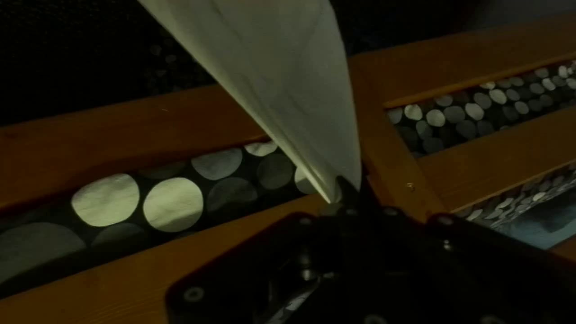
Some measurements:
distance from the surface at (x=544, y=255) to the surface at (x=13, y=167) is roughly 40.5 centimeters
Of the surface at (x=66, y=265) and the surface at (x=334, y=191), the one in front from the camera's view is the surface at (x=334, y=191).
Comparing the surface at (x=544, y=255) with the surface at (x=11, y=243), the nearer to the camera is the surface at (x=544, y=255).
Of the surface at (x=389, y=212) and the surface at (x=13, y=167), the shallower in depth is the surface at (x=389, y=212).
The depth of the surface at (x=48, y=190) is 31.4 centimeters.
